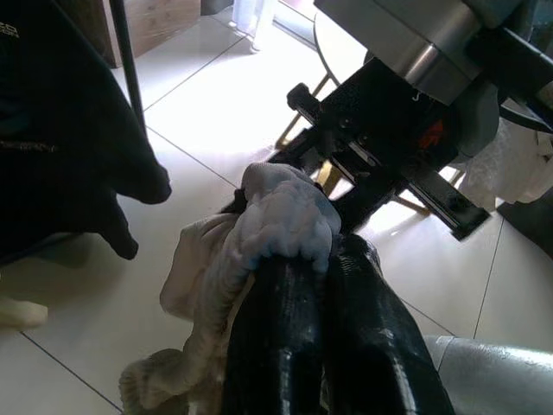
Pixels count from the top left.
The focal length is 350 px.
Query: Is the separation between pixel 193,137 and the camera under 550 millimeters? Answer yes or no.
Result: No.
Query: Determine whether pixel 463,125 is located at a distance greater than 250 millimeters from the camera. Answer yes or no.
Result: No.
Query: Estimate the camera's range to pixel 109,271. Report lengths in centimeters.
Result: It's roughly 82.4 centimeters from the lens.
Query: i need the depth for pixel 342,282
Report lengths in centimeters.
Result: Roughly 6.8 centimeters.
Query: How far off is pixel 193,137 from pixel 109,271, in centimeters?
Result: ~41.9 centimeters
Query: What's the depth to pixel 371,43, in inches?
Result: That's 3.4 inches.
